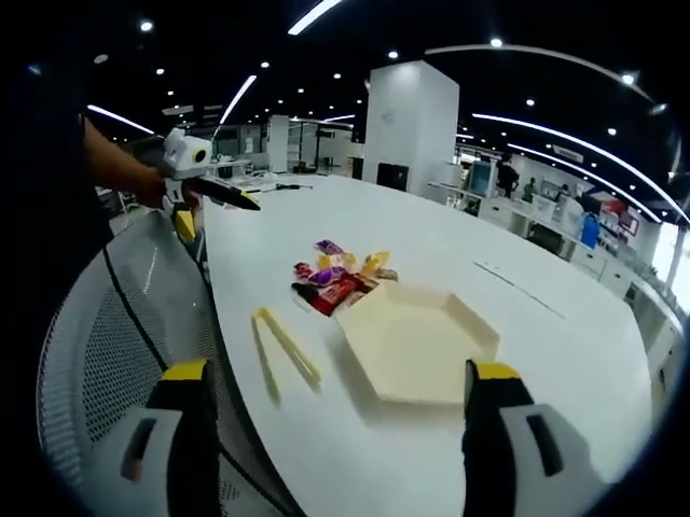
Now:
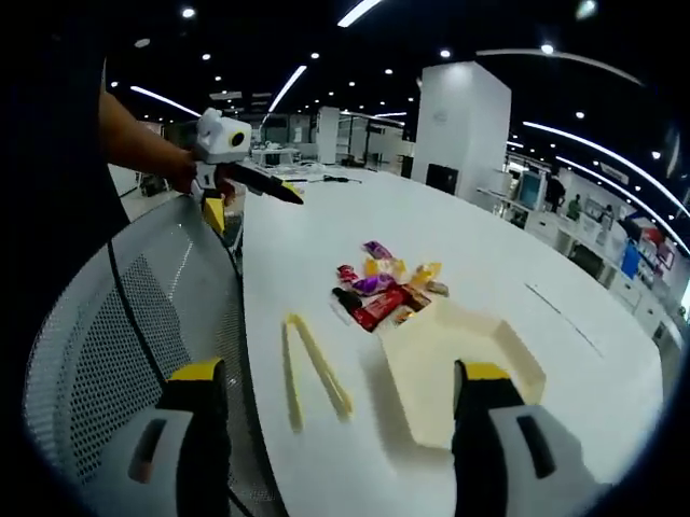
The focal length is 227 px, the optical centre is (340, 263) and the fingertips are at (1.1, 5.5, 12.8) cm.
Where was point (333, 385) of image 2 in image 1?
[303, 363]
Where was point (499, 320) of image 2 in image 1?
[448, 294]
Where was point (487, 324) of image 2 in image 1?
[437, 299]
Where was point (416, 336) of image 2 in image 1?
[370, 314]
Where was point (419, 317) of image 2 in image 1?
[370, 297]
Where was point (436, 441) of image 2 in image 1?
[400, 397]
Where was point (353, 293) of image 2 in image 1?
[309, 285]
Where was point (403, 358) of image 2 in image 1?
[360, 332]
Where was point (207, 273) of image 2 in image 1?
[180, 282]
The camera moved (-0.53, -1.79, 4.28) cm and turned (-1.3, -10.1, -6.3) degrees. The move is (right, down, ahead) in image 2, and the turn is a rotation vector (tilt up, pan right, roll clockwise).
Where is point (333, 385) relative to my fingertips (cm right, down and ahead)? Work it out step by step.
In image 1: (303, 363)
Lens distortion: too large to triangulate
Estimated depth ≈ 20.3 cm
Right of the camera ≈ -0.7 cm
Down from the camera ≈ 12.1 cm
From the fingertips = (right, down, depth) − fingertips = (-0.7, 12.1, 20.3) − (1.1, 5.5, 12.8) = (-1.8, 6.6, 7.5) cm
Between the fingers? no
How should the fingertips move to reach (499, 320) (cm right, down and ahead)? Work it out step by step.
In image 1: (448, 294)
Lens distortion: too large to triangulate
Estimated depth ≈ 25.6 cm
Right of the camera ≈ 22.5 cm
Down from the camera ≈ 8.0 cm
From the fingertips = (right, down, depth) − fingertips = (22.5, 8.0, 25.6) − (1.1, 5.5, 12.8) = (21.4, 2.5, 12.8) cm
Between the fingers? no
